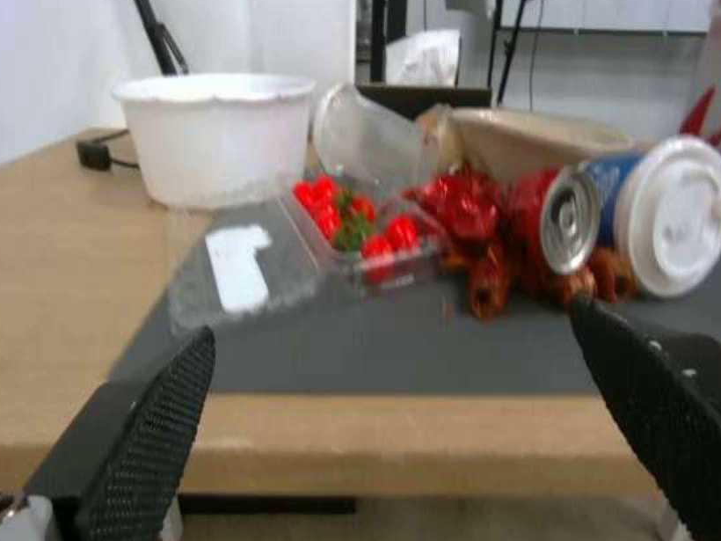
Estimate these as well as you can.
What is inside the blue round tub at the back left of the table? The round tub at the back left is white, not blue, and its contents can't be seen from here.
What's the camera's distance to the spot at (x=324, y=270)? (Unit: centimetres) 28.7
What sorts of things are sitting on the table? A white tub, a clear plastic box of small red tomato-like items, a clear plastic cup, a drink can, a lidded paper cup, a pale bowl and some shiny red and brown items
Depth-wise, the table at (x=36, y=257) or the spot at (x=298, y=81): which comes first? table at (x=36, y=257)
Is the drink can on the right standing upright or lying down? Lying on its side
